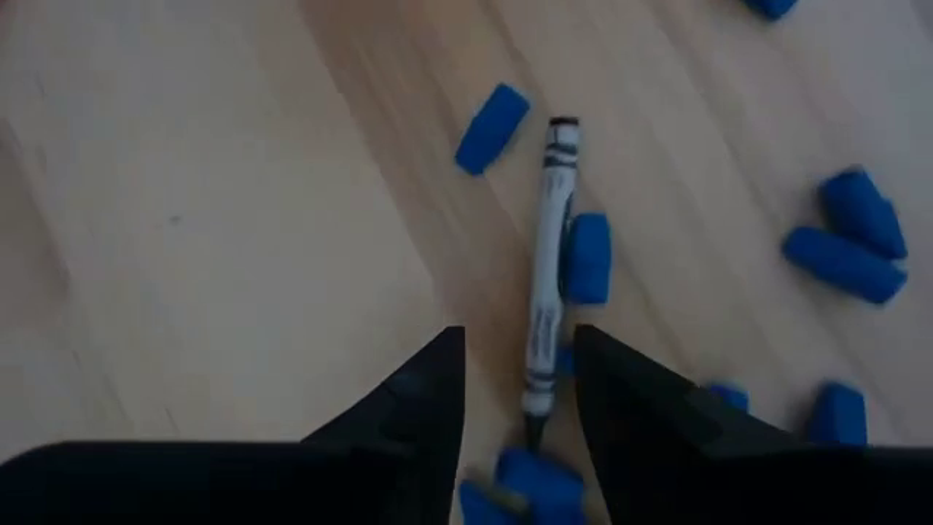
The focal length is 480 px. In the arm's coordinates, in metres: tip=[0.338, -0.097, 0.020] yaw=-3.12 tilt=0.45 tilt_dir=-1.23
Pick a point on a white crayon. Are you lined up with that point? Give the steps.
White crayon: pixel (544, 285)
Where the gripper would land: (520, 337)
Error right in the image: about 0.006 m
Error up in the image: about 0.015 m
Image right, in the arm's axes = (cos(yaw), sin(yaw)) = (cos(-3.12), sin(-3.12)) = (-1.000, -0.022)
Image up, in the arm's axes = (-sin(yaw), cos(yaw)) = (0.022, -1.000)
Move = error right * image right + error up * image up = 0.006 * (-1.000, -0.022) + 0.015 * (0.022, -1.000) = (-0.006, -0.015) m
New position = tip + move = (0.338, -0.097) + (-0.006, -0.015) = (0.332, -0.112) m
Distance to move = sqrt((-0.006)^2 + (-0.015)^2) = 0.016 m
Lined up (within 0.02 m)? 0.016 < 0.02, so yes
